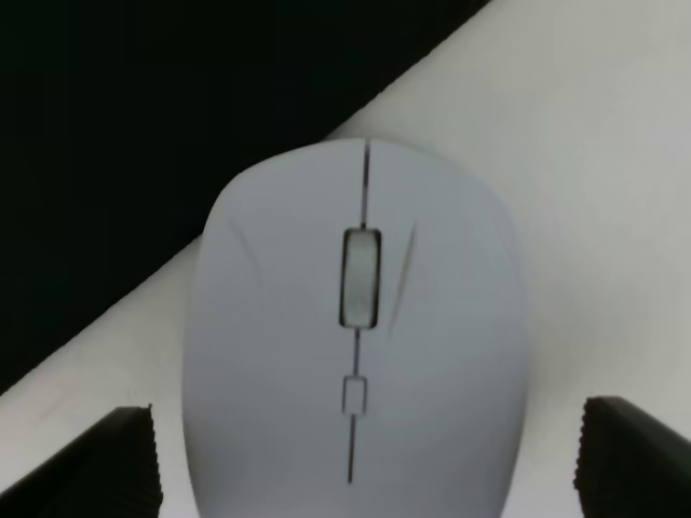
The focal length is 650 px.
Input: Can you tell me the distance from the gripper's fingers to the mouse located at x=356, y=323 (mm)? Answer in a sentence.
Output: The mouse located at x=356, y=323 is located 25 mm from the end effector's fingertips.
